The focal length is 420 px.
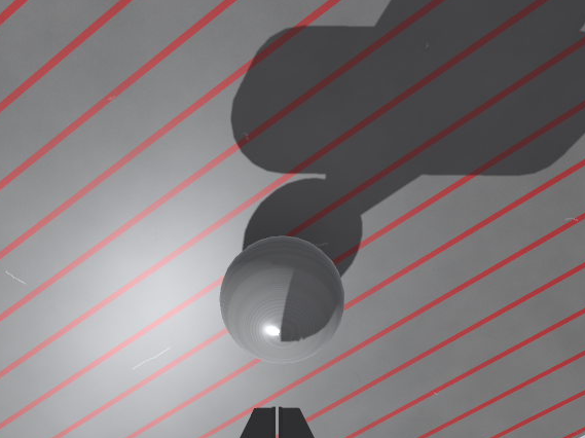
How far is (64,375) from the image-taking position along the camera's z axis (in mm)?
235

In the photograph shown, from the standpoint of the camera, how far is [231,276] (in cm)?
17.6

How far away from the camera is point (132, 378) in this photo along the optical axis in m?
0.237

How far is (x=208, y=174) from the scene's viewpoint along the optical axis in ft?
0.658

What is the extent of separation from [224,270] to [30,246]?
0.100 metres

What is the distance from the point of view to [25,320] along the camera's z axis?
223 millimetres

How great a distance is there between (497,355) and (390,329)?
0.210ft

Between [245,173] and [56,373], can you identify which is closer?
[245,173]

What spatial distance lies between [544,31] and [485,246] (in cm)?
10.2

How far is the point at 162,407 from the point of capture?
243 millimetres

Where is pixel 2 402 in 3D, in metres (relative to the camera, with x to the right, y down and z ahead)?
(-0.170, 0.107, 0.240)

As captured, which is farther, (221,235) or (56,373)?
(56,373)

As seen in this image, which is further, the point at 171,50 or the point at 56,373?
the point at 56,373

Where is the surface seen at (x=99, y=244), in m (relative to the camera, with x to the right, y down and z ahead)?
(-0.099, 0.013, 0.210)

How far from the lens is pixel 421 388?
24.4cm

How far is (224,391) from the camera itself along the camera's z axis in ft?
0.790

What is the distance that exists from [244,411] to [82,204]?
0.149 metres
